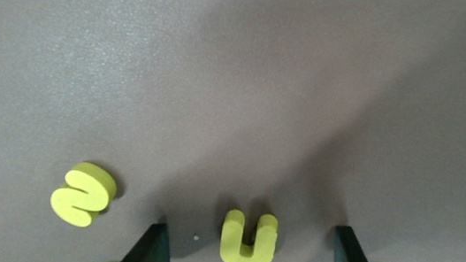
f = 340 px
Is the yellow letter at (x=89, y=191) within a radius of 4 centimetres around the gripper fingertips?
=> no
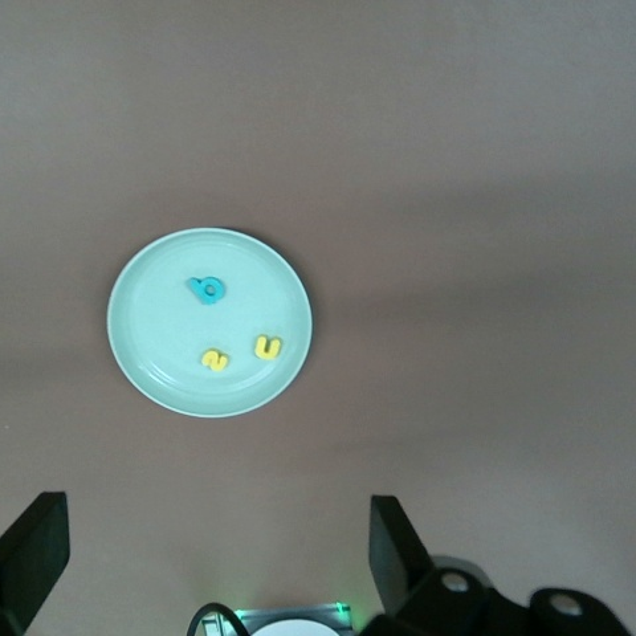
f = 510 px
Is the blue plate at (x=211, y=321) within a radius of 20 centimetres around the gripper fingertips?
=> no
